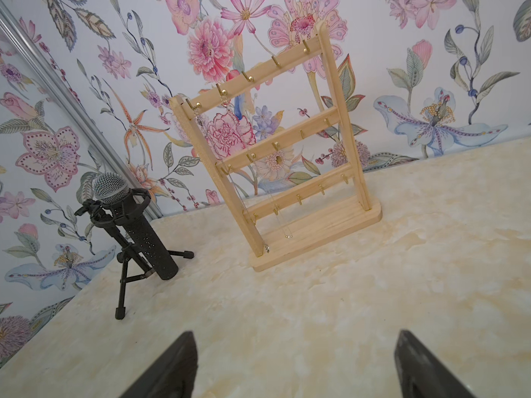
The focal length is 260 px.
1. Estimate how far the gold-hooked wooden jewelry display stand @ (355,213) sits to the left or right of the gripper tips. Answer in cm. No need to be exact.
right by 10
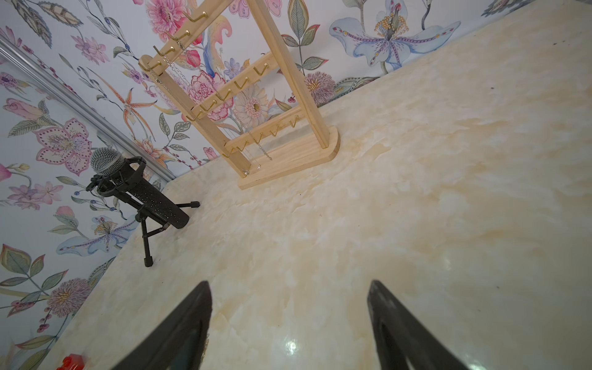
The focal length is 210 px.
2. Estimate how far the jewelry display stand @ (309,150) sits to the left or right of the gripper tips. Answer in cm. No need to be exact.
right by 4
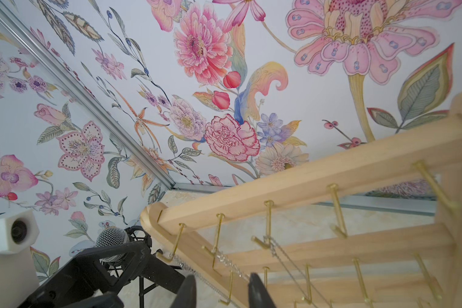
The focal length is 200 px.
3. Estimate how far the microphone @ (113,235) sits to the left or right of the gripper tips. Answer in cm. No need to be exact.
left by 17
